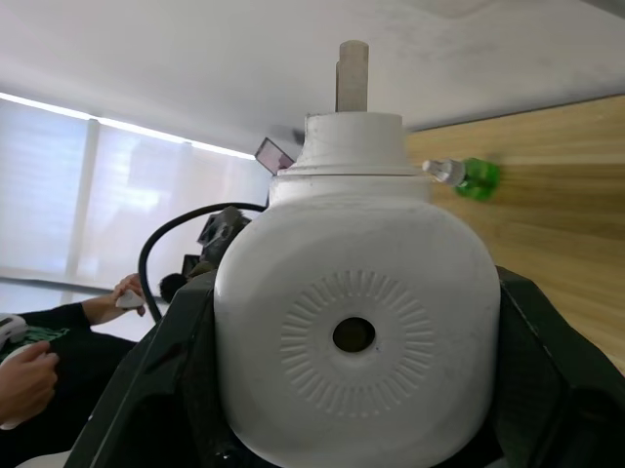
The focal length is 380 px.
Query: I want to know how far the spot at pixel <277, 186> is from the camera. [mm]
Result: The camera is 82 millimeters from the spot at pixel <277, 186>.
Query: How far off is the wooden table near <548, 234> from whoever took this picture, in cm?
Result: It's roughly 34.0 centimeters from the lens.
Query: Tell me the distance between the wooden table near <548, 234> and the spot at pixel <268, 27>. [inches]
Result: Around 13.3 inches, point to point.
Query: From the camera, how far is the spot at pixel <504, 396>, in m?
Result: Somewhere near 0.072 meters.
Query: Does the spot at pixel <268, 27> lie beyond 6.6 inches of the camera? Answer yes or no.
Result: Yes.
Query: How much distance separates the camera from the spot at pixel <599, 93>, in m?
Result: Looks like 0.346 meters.
